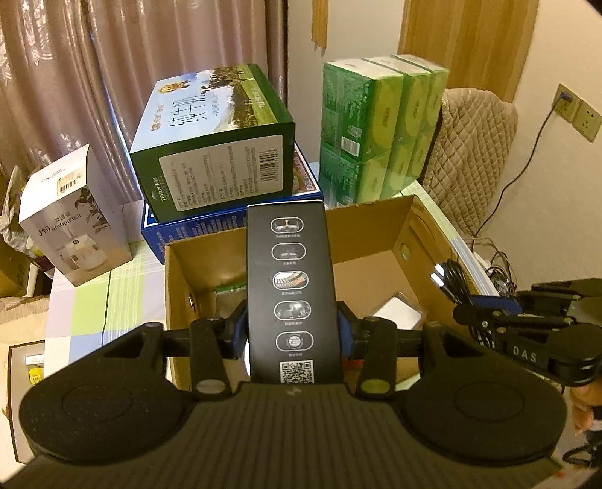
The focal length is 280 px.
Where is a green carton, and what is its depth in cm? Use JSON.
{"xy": [417, 78], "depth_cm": 34.4}
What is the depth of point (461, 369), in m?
0.060
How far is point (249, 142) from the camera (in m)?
0.312
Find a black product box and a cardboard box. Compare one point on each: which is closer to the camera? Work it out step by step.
Black product box: pixel (293, 330), depth: about 11.9 cm
Cardboard box: pixel (214, 141), depth: about 29.8 cm
Comparison: 11.9 < 29.8
Closer: black product box
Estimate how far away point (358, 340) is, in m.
0.100
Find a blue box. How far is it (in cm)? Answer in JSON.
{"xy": [157, 235], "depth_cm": 37.8}
